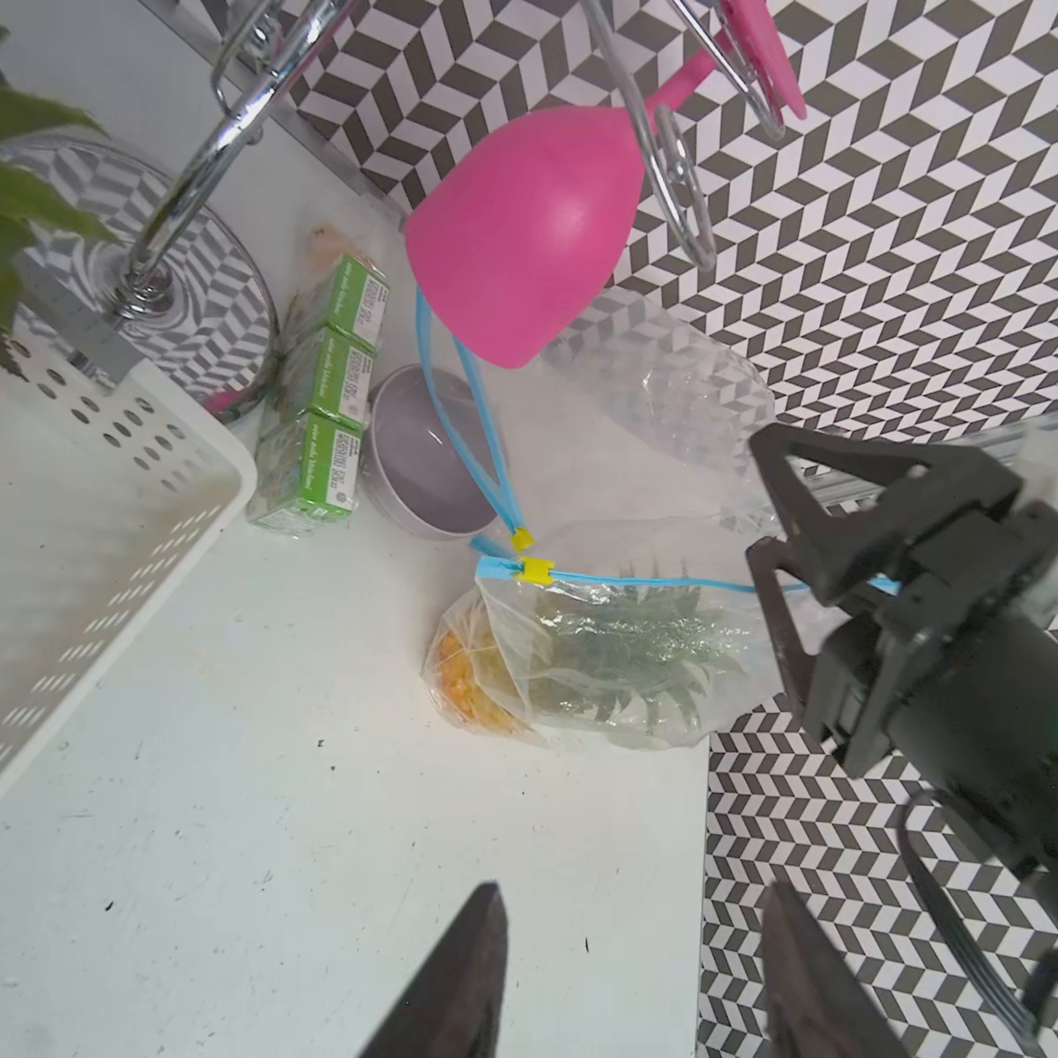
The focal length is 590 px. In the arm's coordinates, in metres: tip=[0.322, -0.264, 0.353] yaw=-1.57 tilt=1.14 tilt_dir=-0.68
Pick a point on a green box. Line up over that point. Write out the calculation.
Green box: pixel (341, 302)
Spot straight below the gripper: (35, 810)
Gap right in the image ≈ 0.064 m
Gap up in the image ≈ 0.268 m
Image right, in the arm's axes = (cos(yaw), sin(yaw)) = (cos(-1.57), sin(-1.57)) = (0.001, -1.000)
Image up, in the arm's axes = (-sin(yaw), cos(yaw)) = (1.000, 0.001)
Move = gap right × image right + gap up × image up = 0.064 × (0.001, -1.000) + 0.268 × (1.000, 0.001) = (0.268, -0.064) m
Target = tip + move = (0.322, -0.264) + (0.268, -0.064) = (0.590, -0.328) m
Distance to move = √(0.268² + (-0.064)²) = 0.276 m
Already lined up (within 0.02 m)? 0.276 ≥ 0.02, so no
